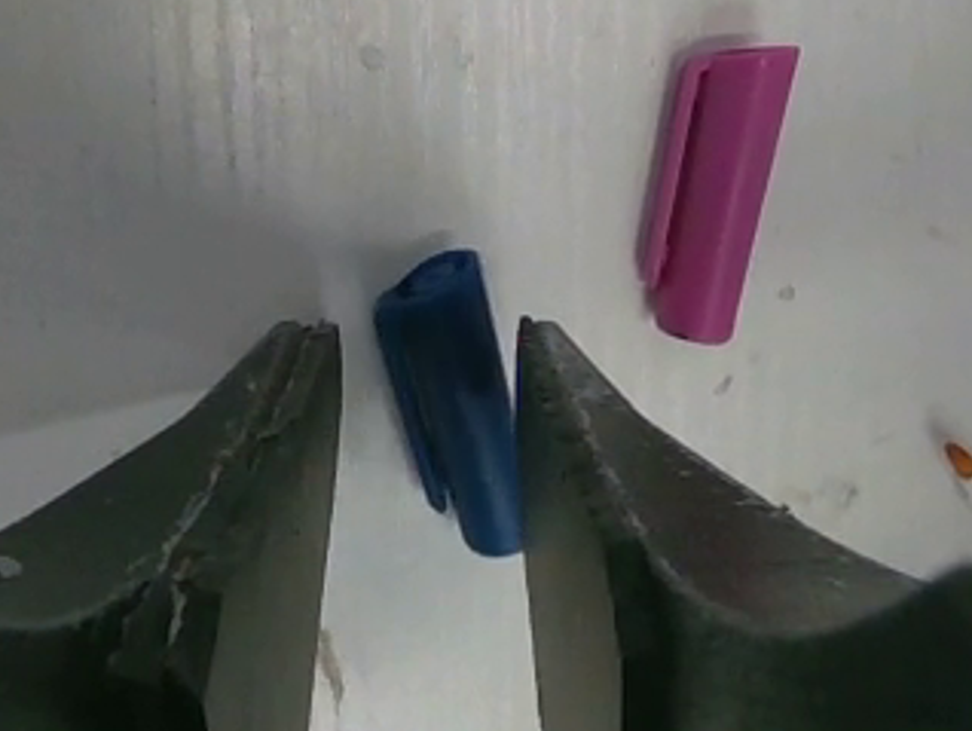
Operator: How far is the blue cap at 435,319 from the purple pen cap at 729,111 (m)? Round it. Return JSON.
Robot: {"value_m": 0.05}
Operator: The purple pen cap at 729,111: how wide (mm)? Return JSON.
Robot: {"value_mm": 14}
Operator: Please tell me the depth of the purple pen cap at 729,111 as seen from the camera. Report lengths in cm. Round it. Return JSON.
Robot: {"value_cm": 16}
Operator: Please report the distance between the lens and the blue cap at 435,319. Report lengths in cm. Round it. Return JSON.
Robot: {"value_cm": 15}
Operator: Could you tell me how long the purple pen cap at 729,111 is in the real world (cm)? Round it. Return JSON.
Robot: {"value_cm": 4}
